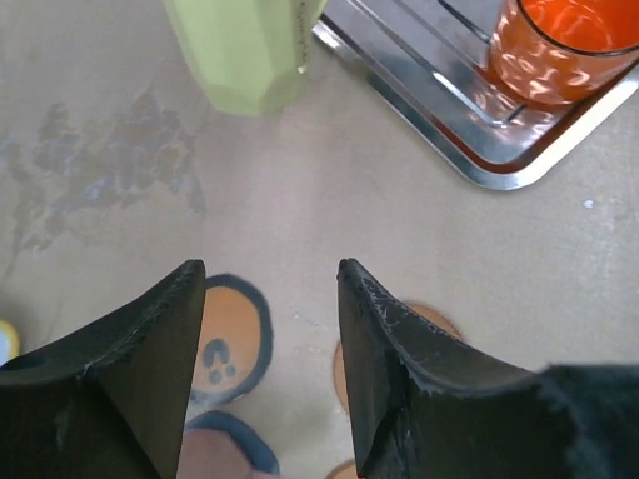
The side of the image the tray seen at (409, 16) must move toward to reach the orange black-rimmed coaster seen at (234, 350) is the left.
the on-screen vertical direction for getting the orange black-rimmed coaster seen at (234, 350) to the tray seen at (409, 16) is up
